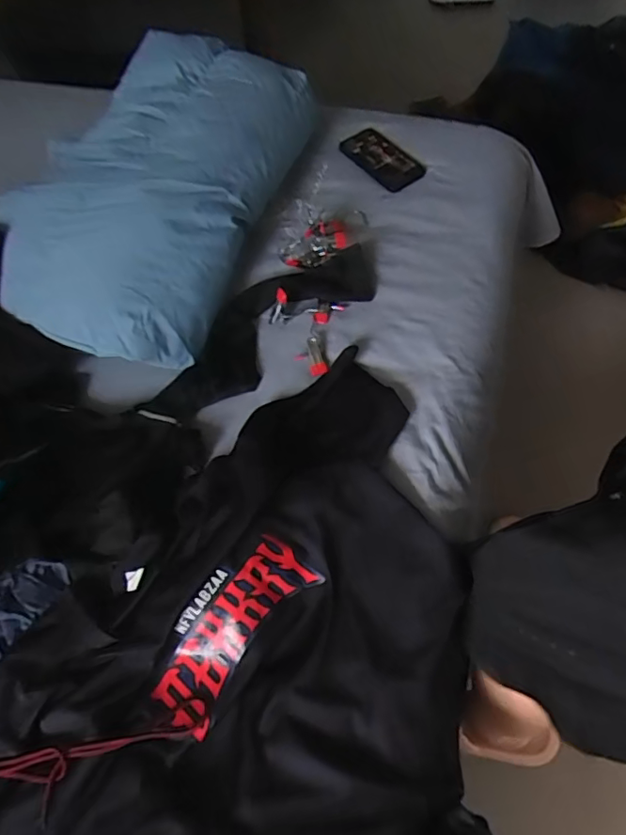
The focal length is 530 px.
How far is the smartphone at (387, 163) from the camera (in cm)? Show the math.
Opposite edges: (351, 135), (413, 183)
Real size across the view ≈ 14.3 cm
Size in the image = √((413 − 351)² + (183 − 135)²) = 78 px
Depth = focal length × real size / size in the image = 530 × 14.3 / 78 = 97.2 cm
